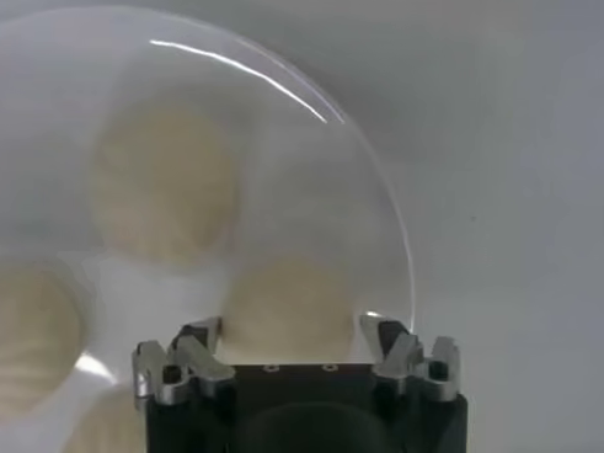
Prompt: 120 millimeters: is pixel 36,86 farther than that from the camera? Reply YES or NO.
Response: YES.

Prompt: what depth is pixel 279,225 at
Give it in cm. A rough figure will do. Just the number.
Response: 24

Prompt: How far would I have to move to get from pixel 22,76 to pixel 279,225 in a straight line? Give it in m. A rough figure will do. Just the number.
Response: 0.16

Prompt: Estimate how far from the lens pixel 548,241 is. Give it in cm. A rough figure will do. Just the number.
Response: 30

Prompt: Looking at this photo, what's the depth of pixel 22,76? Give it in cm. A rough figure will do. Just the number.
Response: 20

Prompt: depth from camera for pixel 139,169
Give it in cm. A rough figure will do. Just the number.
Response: 21

